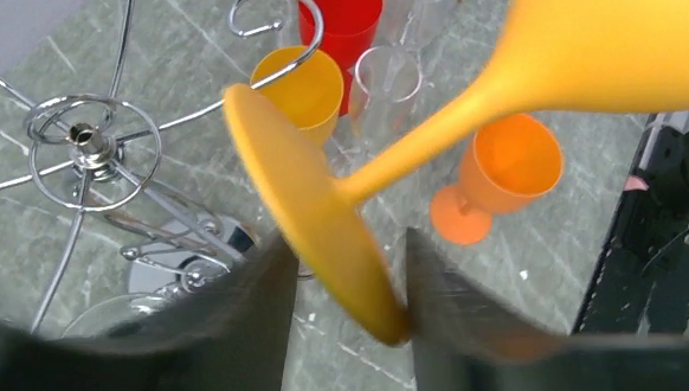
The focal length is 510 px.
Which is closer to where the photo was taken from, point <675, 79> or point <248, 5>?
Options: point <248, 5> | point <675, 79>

point <675, 79>

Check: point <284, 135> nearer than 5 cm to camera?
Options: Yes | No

No

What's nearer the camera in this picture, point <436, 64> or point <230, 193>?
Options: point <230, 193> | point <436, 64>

point <230, 193>

